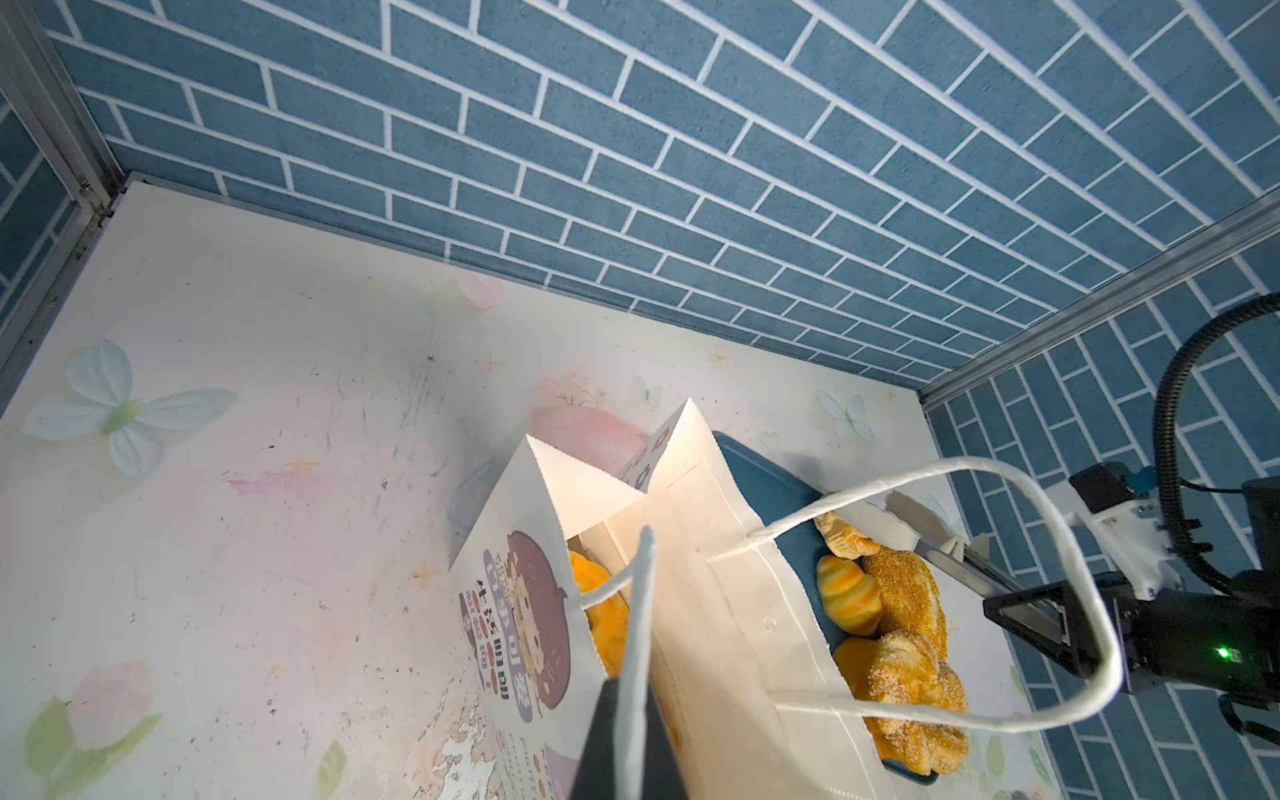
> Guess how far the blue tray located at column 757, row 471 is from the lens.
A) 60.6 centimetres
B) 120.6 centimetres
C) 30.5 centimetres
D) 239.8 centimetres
A
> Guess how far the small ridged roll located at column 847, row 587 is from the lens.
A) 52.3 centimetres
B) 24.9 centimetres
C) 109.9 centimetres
A
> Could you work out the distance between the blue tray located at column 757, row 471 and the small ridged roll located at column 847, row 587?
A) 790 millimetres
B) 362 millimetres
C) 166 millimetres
C
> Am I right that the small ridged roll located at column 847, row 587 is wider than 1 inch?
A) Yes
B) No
A
